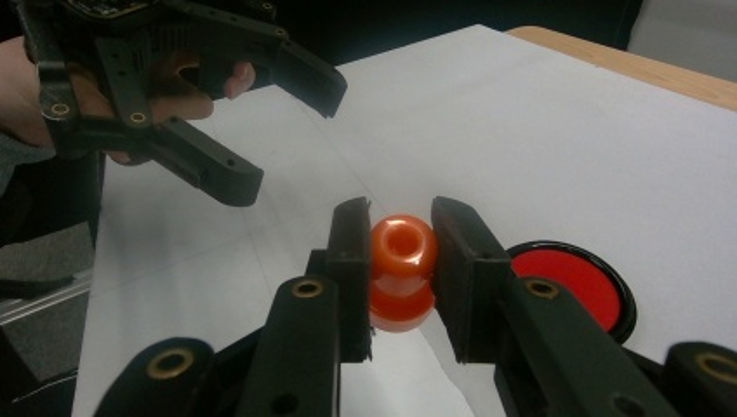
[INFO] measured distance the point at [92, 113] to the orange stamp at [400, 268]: 5.3 inches
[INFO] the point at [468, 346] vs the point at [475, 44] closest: The point at [468, 346]
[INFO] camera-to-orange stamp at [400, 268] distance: 3.6 inches
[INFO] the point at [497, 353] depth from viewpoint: 3.0 inches
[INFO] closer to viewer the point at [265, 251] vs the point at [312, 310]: The point at [312, 310]
